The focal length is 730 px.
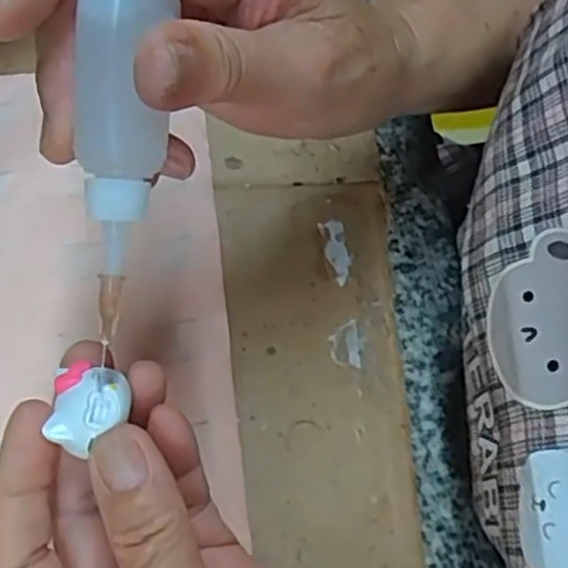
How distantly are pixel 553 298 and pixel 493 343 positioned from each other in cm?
2.2

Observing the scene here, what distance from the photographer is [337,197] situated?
0.338 m

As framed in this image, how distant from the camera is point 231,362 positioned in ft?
0.972

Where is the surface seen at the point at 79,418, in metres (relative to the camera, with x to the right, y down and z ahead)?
(-0.054, 0.035, 0.189)

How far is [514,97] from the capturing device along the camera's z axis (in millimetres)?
245

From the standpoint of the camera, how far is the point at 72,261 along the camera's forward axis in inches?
12.37

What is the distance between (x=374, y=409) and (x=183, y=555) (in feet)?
0.427

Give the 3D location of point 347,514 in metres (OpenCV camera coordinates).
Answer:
(0.021, 0.082, 0.274)

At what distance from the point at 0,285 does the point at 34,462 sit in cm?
13.9

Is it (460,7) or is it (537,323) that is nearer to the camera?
(537,323)

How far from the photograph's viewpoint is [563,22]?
23.8 centimetres

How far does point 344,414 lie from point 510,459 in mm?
81

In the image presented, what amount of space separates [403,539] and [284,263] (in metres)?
0.117

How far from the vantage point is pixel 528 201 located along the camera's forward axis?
232mm

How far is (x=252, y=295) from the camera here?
0.311m

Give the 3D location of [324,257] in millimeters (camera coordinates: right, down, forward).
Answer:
(16, -12, 321)

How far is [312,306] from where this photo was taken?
311mm

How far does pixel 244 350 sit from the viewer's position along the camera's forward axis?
0.982 ft

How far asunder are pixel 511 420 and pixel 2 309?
202mm
